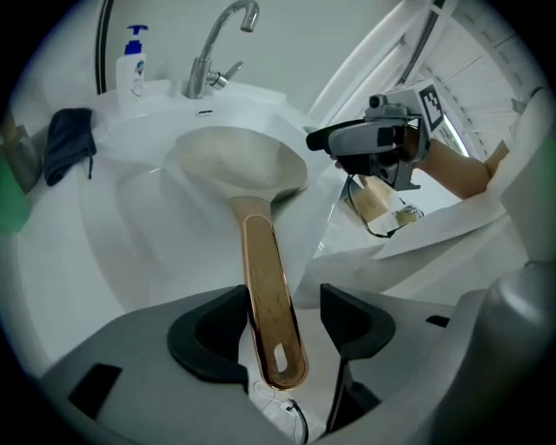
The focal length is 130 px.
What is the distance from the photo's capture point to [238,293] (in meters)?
0.071

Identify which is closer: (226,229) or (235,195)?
(235,195)

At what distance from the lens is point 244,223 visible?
4.83 inches

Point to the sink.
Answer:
(131, 209)

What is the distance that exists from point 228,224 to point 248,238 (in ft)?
0.545

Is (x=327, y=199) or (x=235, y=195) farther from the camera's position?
(x=327, y=199)

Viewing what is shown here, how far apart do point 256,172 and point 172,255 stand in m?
0.302

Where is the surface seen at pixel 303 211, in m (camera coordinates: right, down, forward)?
(0.036, -0.016, 0.211)

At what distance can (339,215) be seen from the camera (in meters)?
1.787

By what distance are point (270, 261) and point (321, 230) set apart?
110mm

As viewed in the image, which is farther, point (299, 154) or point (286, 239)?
point (299, 154)

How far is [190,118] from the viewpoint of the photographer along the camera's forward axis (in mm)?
234

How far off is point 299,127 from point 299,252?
1.687 feet

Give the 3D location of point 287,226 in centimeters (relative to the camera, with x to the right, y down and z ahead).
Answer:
(0.9, 0.7, 18.1)

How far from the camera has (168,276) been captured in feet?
0.537

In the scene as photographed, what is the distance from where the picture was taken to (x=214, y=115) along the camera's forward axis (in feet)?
0.914

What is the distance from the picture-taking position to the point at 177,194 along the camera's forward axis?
236mm

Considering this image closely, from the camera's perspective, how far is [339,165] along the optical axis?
18.7cm
